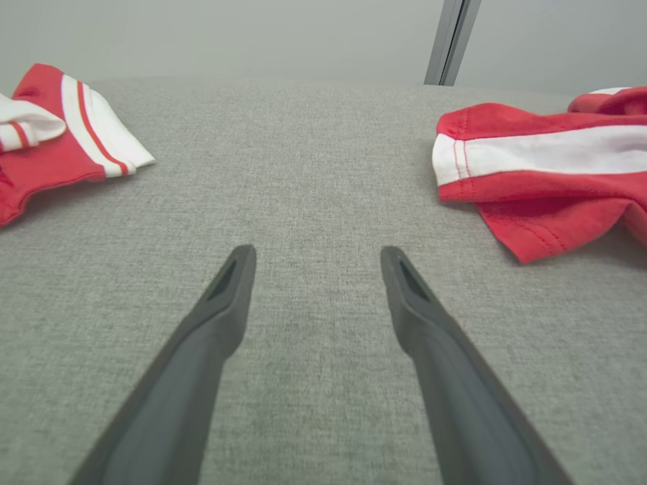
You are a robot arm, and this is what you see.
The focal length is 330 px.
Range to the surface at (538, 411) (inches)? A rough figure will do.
Approximately 5 in.
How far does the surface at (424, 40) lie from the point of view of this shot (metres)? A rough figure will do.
Approximately 0.57 m.
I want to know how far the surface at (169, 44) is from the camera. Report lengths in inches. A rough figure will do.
Approximately 23 in.
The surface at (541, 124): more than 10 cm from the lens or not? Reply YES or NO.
YES.
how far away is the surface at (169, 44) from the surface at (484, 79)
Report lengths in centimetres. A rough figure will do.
Approximately 60 cm.
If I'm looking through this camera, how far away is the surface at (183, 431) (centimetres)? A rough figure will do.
Approximately 6 cm.
